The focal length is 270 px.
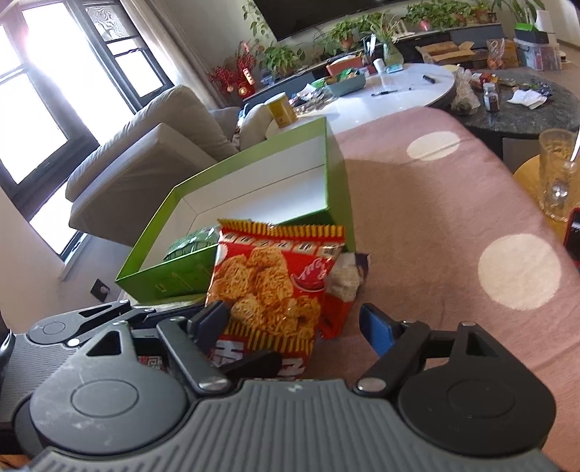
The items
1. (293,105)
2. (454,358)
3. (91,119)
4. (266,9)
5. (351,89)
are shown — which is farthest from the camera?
(266,9)

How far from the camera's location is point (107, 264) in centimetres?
105.1

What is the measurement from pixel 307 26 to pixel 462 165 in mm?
2366

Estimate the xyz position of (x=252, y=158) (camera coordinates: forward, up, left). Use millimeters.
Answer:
(365, 117, 56)

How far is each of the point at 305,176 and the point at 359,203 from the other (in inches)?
4.60

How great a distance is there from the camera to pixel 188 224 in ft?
1.386

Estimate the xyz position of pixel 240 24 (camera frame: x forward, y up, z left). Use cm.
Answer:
(178.5, 191.4, 46.1)

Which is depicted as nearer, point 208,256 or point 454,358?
point 454,358

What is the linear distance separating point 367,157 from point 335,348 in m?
0.247

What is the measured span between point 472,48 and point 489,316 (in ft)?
8.149

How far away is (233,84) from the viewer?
2.067 meters

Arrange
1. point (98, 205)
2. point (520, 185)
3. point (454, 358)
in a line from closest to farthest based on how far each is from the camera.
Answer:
point (454, 358), point (520, 185), point (98, 205)

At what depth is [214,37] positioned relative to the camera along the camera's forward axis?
186.8cm

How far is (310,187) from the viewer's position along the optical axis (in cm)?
33.8

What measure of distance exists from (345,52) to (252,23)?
86.0 centimetres

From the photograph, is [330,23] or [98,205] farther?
[330,23]

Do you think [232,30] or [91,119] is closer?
[91,119]

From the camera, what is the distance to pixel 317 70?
1.944m

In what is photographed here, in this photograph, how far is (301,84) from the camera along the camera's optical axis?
200.8cm

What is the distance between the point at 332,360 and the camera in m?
0.170

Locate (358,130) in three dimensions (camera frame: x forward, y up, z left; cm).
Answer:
(39.2, 17.4, -10.5)

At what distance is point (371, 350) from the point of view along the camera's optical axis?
0.162 m

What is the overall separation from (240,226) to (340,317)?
0.092 m
